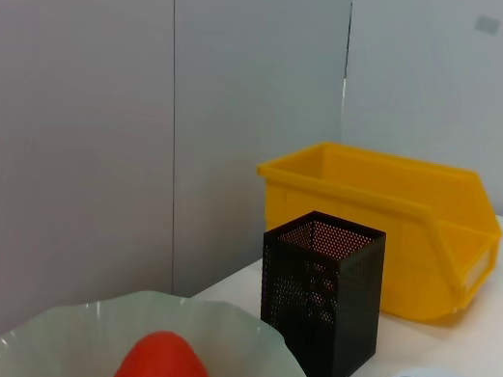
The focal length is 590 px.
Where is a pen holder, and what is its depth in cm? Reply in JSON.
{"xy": [321, 303], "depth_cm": 42.8}
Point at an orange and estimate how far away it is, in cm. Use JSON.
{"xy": [162, 362], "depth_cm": 36.4}
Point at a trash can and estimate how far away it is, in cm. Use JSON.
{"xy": [394, 219], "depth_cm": 51.7}
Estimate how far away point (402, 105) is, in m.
0.88
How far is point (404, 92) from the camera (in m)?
0.88
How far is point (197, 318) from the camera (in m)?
0.45
